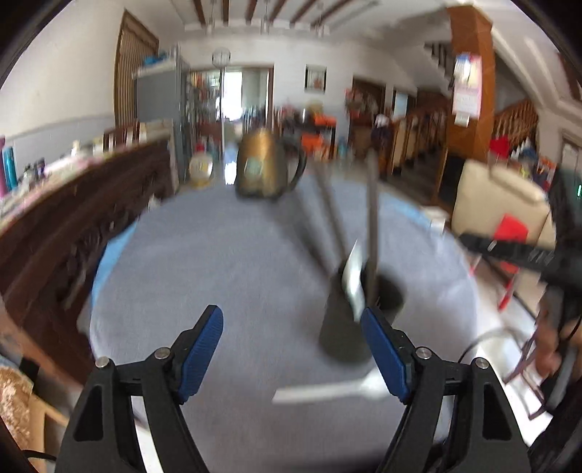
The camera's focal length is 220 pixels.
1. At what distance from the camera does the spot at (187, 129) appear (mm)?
2778 mm
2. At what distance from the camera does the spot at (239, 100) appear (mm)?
3955 mm
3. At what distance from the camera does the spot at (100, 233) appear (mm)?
373 mm
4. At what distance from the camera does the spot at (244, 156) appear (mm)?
587 mm
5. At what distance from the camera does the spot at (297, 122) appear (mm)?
3683 mm
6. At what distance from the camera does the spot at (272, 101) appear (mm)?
3943 mm
